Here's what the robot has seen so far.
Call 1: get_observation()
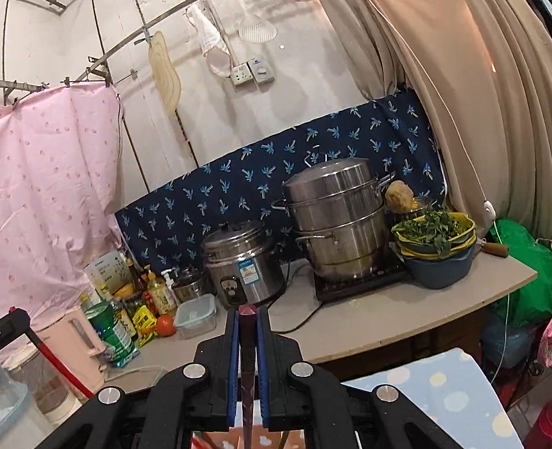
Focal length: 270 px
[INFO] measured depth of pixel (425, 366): 17.3 inches.
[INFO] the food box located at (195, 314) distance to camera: 32.7 inches.
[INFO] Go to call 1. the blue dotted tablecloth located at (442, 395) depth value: 13.9 inches.
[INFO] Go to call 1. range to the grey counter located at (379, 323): 23.5 inches.
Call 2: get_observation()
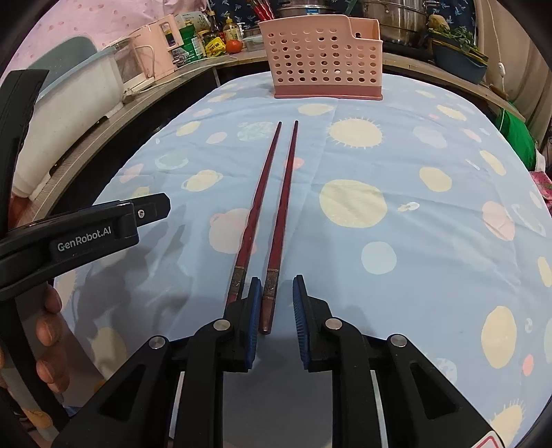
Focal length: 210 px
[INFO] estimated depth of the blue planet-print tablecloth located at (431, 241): 5.0 inches.
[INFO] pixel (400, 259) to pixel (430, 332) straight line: 2.1 inches.
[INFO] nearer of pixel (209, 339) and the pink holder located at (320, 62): Pixel (209, 339).
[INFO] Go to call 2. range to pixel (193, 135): 11.1 inches.
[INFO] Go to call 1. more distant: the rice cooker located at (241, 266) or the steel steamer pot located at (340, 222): The rice cooker.
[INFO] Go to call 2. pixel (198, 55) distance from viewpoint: 24.2 inches.
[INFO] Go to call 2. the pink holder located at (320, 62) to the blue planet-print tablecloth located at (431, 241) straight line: 11.6 inches.
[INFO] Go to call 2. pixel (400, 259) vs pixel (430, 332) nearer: Pixel (430, 332).
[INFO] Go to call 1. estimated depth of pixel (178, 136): 46.6 inches.
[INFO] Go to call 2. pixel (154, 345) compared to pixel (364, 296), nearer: Pixel (154, 345).
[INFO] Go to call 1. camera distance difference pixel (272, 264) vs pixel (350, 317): 9.9 inches.
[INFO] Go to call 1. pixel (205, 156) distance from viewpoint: 47.0 inches.
